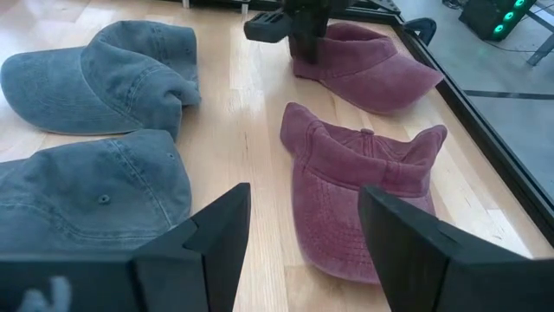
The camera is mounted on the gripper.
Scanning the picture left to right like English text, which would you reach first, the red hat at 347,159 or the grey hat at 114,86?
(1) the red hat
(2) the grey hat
(2)

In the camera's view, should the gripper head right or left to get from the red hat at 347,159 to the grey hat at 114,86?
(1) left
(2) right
(1)

